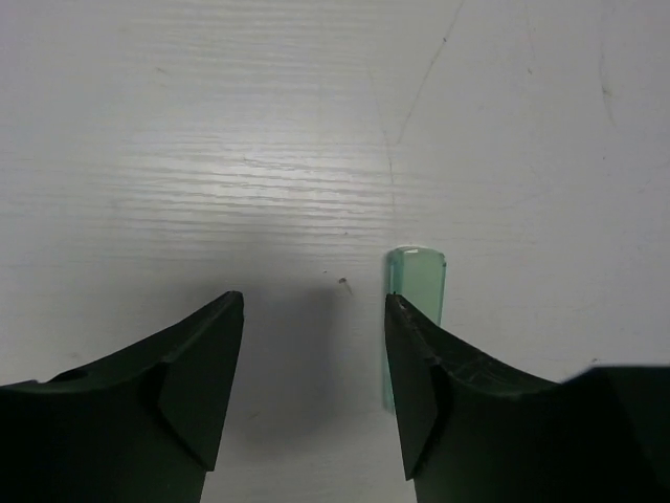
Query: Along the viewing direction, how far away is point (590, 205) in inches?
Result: I'd estimate 8.7 inches.
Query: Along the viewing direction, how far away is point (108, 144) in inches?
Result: I'd estimate 6.9 inches.
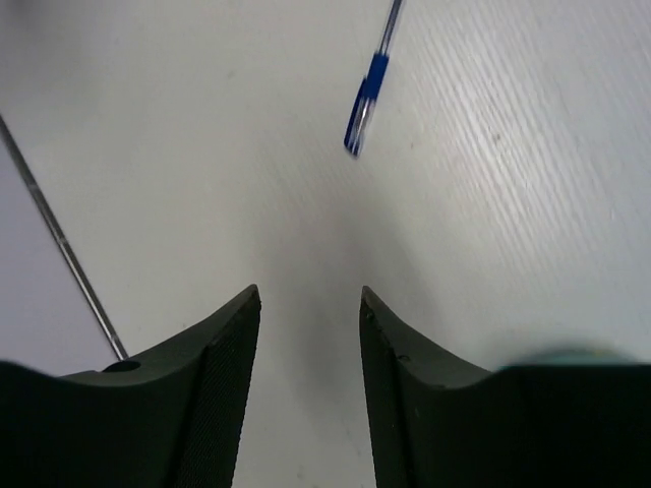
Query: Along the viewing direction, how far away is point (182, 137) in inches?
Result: I'd estimate 11.8 inches.
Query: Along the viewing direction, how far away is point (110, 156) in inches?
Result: I'd estimate 12.6 inches.
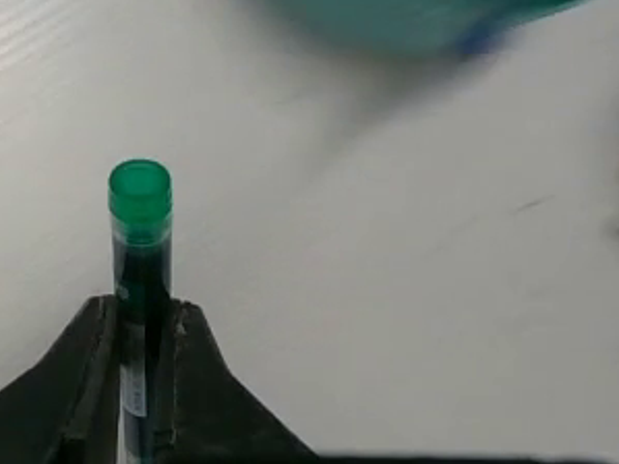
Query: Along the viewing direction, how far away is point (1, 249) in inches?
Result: I'd estimate 11.6 inches.
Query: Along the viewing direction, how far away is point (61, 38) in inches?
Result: I'd estimate 12.0 inches.
